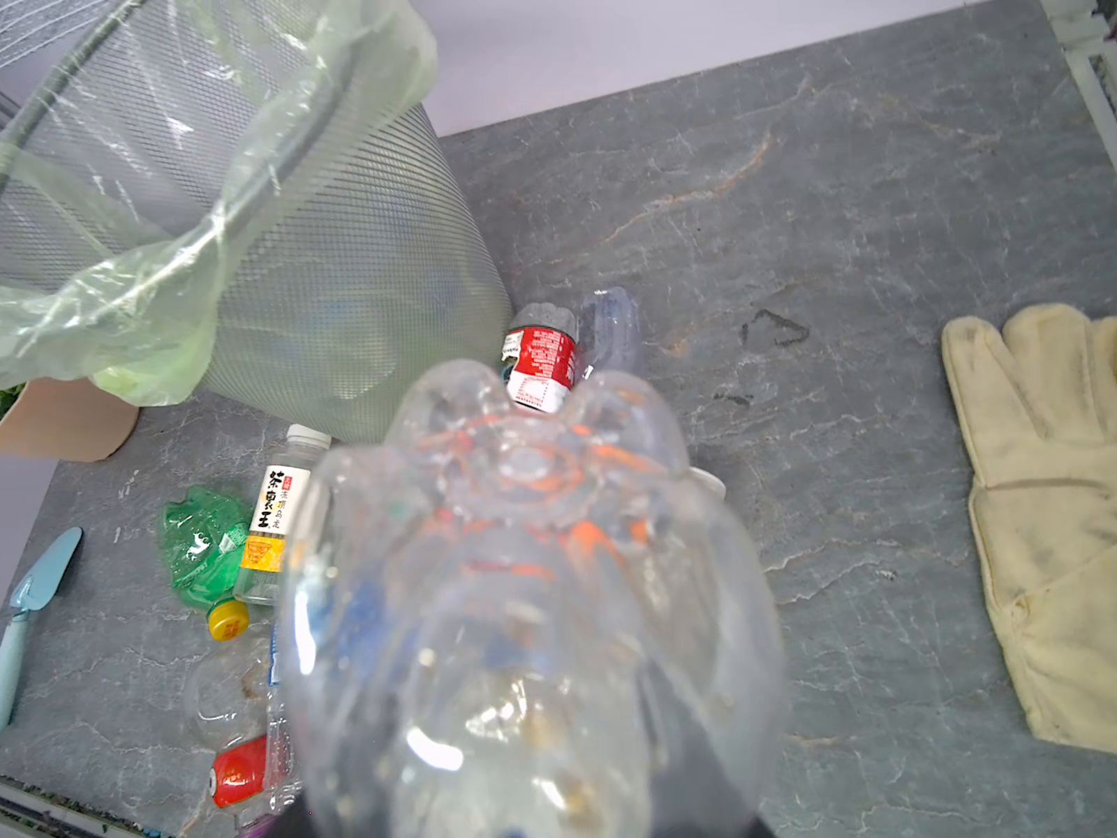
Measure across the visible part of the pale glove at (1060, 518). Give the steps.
Actual size ≈ 24.9 cm
Opposite edges: (1060, 304), (1060, 742)
Size in the image = 742 − 304 = 438 px
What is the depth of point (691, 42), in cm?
48.3
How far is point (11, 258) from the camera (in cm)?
26.5
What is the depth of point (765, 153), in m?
0.44
